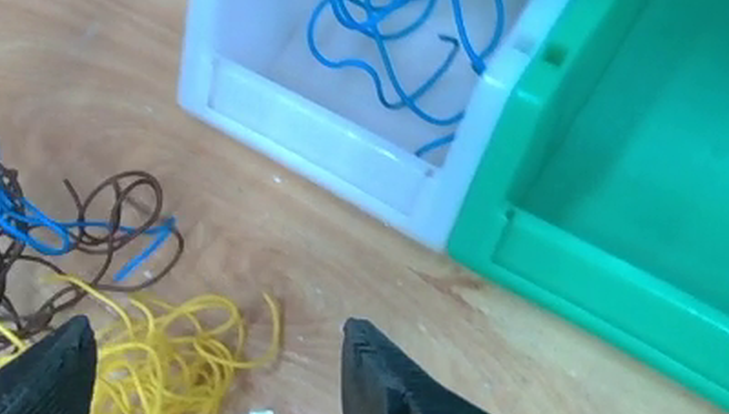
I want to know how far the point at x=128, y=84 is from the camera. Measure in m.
~0.349m

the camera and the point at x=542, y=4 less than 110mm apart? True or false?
false

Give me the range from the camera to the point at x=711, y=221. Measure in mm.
~299mm

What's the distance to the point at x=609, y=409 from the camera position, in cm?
~28.3cm

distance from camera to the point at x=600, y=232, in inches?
~11.8in

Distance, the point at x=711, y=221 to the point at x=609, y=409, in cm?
~7.7cm

